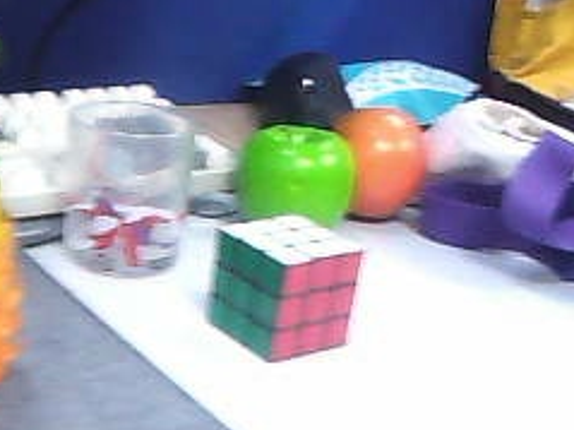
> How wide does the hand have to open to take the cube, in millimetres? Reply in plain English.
It measures about 75mm.
